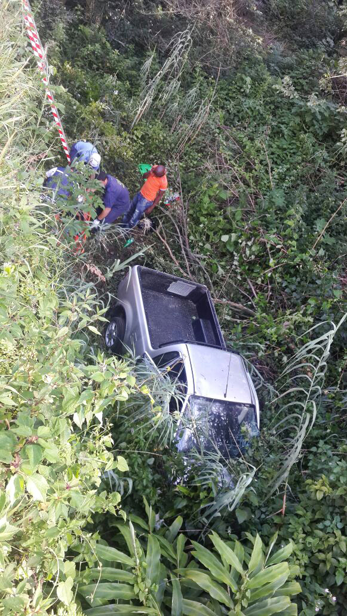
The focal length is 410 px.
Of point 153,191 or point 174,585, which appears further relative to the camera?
point 153,191

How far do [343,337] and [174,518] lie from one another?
3.54 metres

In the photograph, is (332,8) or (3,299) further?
(332,8)

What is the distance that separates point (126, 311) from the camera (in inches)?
198

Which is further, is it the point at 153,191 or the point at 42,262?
the point at 153,191

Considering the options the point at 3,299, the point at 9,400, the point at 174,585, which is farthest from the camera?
the point at 174,585

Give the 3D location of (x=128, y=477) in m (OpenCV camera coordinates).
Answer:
(-0.34, 1.27, 3.11)

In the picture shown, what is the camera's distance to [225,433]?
4191 mm

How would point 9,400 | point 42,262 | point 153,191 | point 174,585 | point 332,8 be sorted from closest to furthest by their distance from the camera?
point 9,400
point 174,585
point 42,262
point 153,191
point 332,8

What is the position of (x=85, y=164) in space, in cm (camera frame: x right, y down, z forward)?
(-102, -166, 479)

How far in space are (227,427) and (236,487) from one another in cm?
102

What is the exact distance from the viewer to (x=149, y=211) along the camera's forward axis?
6.59 metres

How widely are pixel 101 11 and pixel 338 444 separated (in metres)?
9.50

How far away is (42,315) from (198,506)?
205 cm

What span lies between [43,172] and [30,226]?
870mm

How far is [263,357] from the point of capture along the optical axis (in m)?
5.68

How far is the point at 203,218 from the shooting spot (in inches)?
263

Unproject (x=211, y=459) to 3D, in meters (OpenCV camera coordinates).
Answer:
(0.35, 1.40, 3.83)

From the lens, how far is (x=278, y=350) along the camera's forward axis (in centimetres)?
568

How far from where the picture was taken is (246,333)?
6.00 m

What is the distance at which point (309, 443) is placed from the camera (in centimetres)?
472

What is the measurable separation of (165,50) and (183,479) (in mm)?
9067

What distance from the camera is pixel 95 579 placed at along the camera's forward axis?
2256 millimetres
